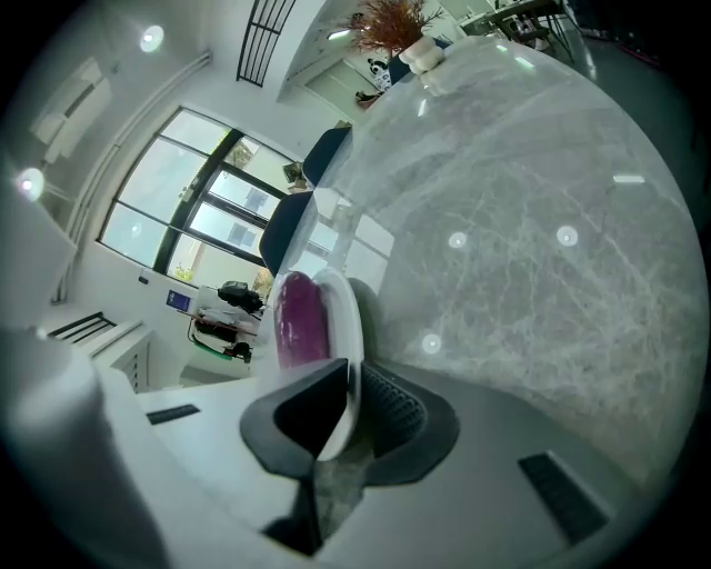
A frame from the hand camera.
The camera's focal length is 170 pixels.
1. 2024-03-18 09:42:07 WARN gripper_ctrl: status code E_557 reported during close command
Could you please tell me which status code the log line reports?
The log line reports status code E_557.
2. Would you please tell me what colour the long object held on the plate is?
The long object on the plate is purple.
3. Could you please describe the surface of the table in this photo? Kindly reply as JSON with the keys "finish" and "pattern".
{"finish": "glossy", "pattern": "marble-like veins"}
4. Need the farther of the surface at (360, 247) and the eggplant at pixel (297, 316) from the camera. Tell me briefly.
The farther one is the surface at (360, 247).
5. Do you think the surface at (423, 279) or the surface at (222, 355) is closer to the camera? Tell me briefly.
The surface at (423, 279), it seems.
6. Distance of the surface at (416, 169) from the lens? Tell me briefly.
Close to 15.0 cm.
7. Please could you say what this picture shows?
A wide-angle view from a gripper shows its dark jaws at the edge of a white plate holding a purple eggplant, beside a shiny marbled table in a bright room with windows.
